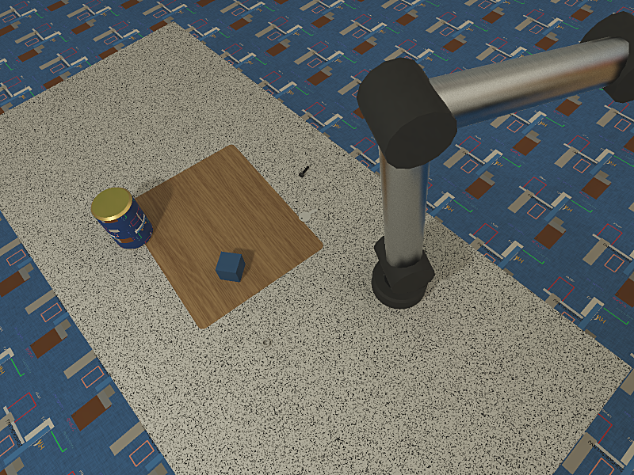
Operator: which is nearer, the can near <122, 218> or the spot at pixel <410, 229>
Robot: the spot at pixel <410, 229>
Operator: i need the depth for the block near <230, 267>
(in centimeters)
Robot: 81.1 cm
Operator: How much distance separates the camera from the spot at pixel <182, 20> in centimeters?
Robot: 233.7 cm
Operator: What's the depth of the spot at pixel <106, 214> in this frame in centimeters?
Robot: 79.9 cm
